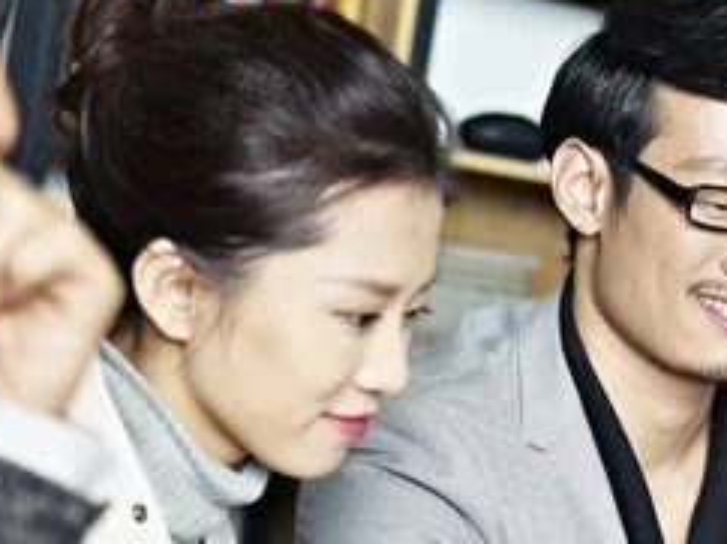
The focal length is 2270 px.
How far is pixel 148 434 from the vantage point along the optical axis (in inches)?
71.0

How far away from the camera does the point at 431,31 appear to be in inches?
150

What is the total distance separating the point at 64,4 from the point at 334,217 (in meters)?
1.80

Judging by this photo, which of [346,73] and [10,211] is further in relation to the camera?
[346,73]

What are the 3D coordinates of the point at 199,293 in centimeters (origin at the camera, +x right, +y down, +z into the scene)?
(-13, 2, 183)

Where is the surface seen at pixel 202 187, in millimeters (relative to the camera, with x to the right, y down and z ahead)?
(-127, -66, 1810)

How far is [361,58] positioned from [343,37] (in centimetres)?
2

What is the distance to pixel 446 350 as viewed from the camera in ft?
7.07

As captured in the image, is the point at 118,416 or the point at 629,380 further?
the point at 629,380

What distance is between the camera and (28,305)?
115cm

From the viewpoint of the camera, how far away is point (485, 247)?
13.8 ft

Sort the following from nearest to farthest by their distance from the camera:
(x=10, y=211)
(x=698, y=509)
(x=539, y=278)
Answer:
(x=10, y=211) < (x=698, y=509) < (x=539, y=278)

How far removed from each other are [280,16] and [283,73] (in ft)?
0.21

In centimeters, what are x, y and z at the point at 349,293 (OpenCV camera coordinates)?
(-1, 2, 180)

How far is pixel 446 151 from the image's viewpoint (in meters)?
1.90

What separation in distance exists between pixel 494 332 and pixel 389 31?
173 cm

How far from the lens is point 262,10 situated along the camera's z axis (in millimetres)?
1850

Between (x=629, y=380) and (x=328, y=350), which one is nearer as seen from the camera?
(x=328, y=350)

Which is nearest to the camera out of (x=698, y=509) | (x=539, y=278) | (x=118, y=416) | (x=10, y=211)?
(x=10, y=211)

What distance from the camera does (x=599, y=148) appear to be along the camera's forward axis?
2204 mm

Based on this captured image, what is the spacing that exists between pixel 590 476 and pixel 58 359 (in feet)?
3.16

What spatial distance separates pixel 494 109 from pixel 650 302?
7.46 feet

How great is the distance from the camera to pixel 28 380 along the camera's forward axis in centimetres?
111
